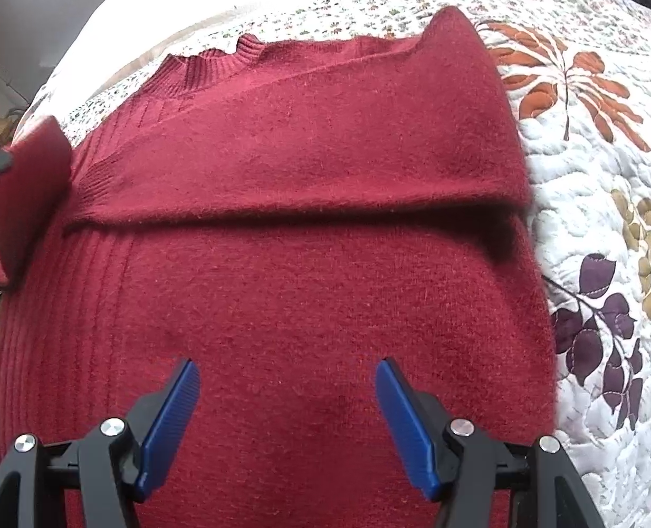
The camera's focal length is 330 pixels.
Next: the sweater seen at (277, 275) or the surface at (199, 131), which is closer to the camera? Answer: The nearer one is the sweater seen at (277, 275).
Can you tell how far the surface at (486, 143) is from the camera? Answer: Roughly 15.0 cm.
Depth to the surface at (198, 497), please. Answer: I'd say 13.1 cm.
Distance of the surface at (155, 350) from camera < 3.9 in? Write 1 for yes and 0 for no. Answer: 0
